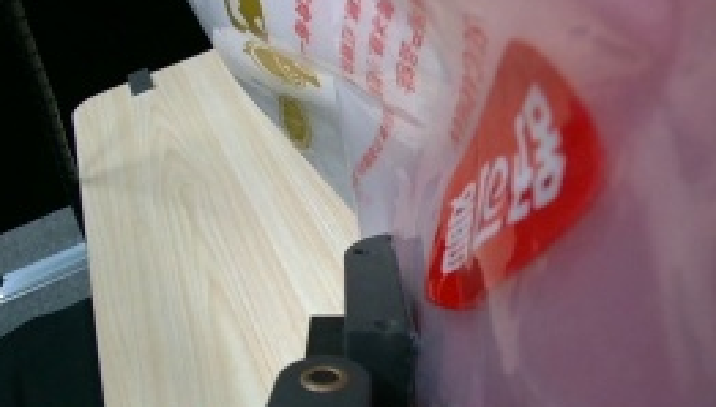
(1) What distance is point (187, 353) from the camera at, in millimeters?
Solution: approx. 290 millimeters
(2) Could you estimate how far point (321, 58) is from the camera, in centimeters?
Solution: approx. 11.6 centimeters
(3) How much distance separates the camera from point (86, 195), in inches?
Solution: approx. 16.6 inches
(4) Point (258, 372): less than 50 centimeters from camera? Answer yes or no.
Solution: yes
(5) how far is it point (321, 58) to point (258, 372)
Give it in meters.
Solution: approx. 0.193 meters
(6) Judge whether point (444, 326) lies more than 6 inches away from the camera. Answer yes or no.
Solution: no
